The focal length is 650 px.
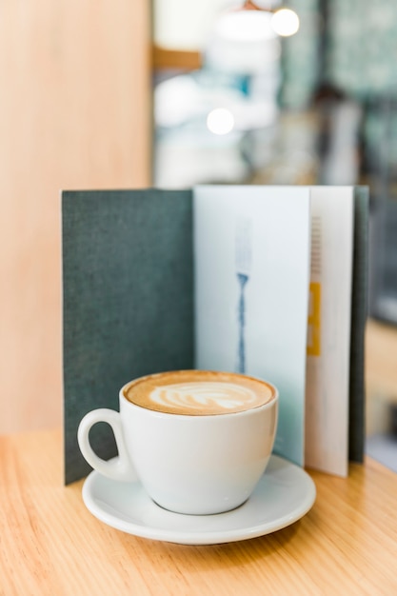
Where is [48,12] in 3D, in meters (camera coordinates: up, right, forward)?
(0.40, -0.21, 0.91)

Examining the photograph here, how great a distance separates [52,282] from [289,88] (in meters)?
2.41

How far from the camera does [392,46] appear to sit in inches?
101

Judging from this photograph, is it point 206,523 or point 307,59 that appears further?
point 307,59

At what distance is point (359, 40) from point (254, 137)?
2.01ft

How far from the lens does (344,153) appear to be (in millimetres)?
2770

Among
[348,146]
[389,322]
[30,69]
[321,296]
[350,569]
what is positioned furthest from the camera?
[348,146]

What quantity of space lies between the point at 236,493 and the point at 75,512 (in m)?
0.14

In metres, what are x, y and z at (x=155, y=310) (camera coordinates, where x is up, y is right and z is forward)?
(-0.01, -0.04, 0.65)

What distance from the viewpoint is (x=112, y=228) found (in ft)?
1.93

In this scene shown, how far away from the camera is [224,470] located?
0.47 meters

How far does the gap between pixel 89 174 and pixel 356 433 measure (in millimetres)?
569

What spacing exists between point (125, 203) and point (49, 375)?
0.47m

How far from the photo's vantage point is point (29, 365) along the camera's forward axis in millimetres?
974

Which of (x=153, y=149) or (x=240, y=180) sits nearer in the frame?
(x=153, y=149)

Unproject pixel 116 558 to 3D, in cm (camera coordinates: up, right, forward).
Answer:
(-18, -6, 45)

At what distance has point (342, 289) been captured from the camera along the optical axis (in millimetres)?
568

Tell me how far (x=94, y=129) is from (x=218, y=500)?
652mm

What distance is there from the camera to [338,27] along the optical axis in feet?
9.52

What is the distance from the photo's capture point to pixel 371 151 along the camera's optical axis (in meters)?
2.61

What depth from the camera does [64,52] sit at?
3.04 ft

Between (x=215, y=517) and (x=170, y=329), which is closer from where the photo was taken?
(x=215, y=517)

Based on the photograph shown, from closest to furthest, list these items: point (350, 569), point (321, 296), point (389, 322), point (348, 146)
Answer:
1. point (350, 569)
2. point (321, 296)
3. point (389, 322)
4. point (348, 146)
